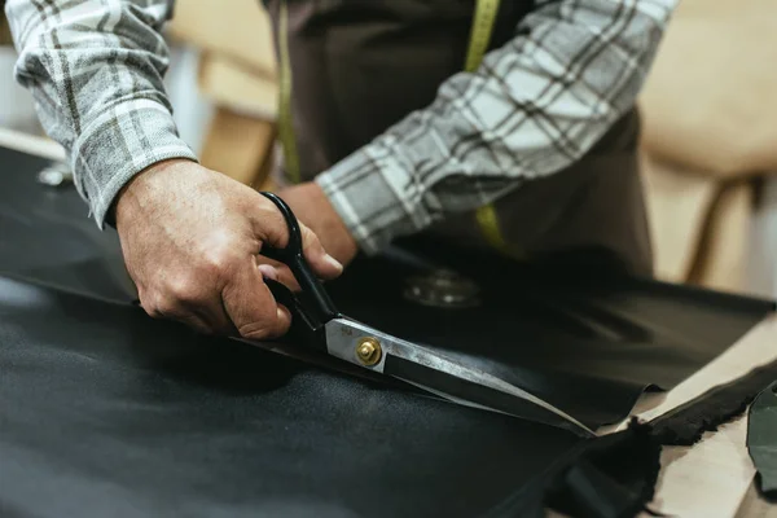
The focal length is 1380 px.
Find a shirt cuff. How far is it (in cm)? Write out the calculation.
Pixel: (123, 150)
Opposite edges: (78, 189), (168, 110)
Size in pixels = sqrt((168 - 78)**2 + (189 - 110)**2) = 120 px
Real size ~ 7.7 cm
Distance = focal length * real size / size in pixels = 1380 * 7.7 / 120 = 88.5 cm
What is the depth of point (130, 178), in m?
0.868
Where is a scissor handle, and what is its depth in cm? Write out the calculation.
Pixel: (299, 271)
Opposite edges: (267, 192), (321, 324)
Size in pixels = sqrt((321 - 267)**2 + (324 - 192)**2) = 143 px
Real size ~ 9.0 cm
Distance = focal length * real size / size in pixels = 1380 * 9.0 / 143 = 86.9 cm
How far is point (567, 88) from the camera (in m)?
1.057
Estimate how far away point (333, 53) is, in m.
1.172
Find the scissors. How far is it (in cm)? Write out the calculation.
Pixel: (394, 347)
Opposite edges: (262, 254), (591, 435)
Size in pixels = sqrt((591 - 262)**2 + (435 - 254)**2) = 376 px
Real size ~ 22.5 cm
Distance = focal length * real size / size in pixels = 1380 * 22.5 / 376 = 82.6 cm
